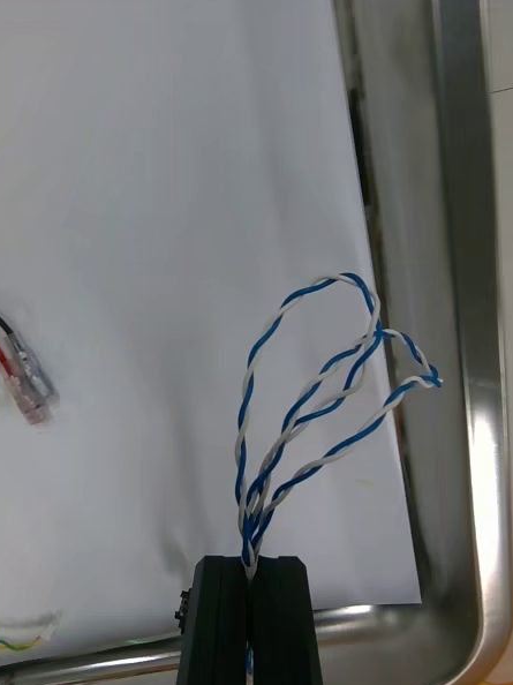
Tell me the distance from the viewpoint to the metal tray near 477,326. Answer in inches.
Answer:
4.4 inches
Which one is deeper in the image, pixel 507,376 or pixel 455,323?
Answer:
pixel 507,376
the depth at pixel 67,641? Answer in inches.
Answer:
6.8 inches
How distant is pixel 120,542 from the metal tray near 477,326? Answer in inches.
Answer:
5.4 inches
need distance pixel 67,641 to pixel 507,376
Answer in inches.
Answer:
7.5 inches
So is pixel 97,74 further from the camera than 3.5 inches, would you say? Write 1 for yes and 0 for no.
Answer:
1
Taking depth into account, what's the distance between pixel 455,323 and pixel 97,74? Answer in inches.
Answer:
4.5 inches
